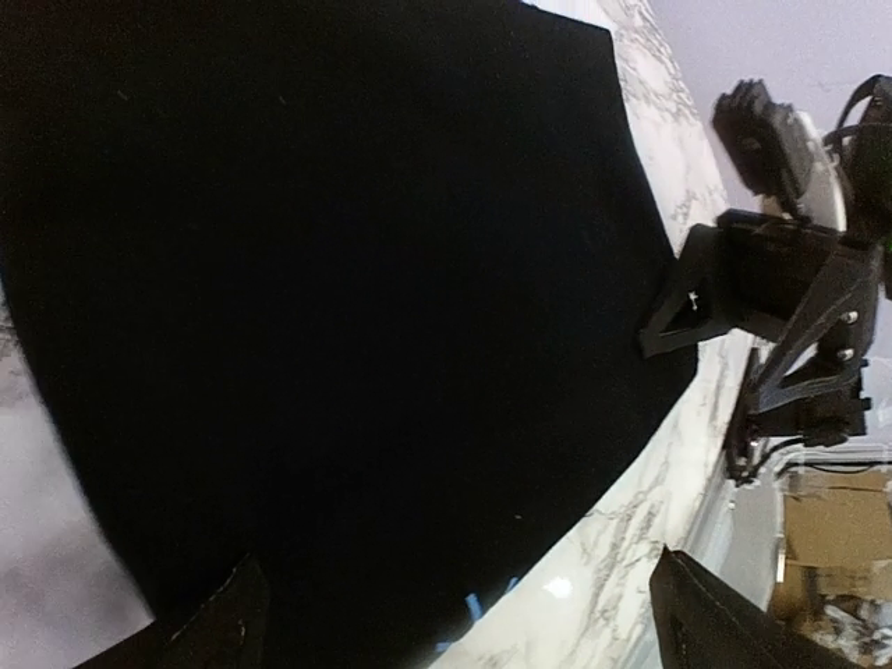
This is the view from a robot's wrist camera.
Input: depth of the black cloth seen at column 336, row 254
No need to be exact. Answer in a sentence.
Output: The camera is 13 cm from the black cloth seen at column 336, row 254.
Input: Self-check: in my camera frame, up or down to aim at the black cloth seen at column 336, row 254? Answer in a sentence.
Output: That's a move up.
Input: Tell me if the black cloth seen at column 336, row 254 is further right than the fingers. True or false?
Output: false
